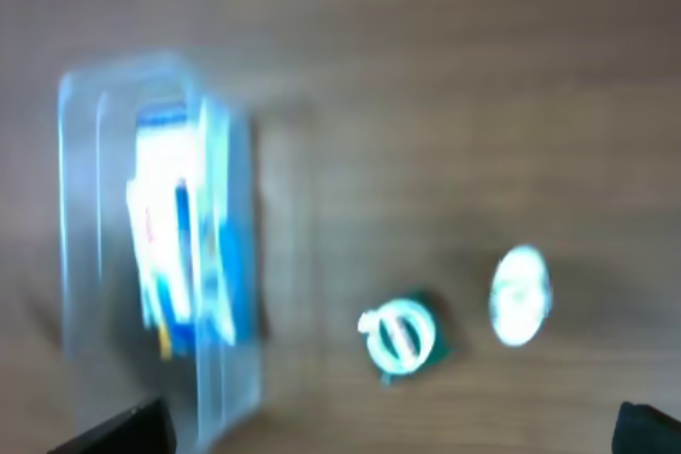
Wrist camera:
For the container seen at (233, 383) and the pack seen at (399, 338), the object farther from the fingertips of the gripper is the container.
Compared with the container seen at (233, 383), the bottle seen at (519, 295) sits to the right in the photo.
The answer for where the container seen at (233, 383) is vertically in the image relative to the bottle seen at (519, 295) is down.
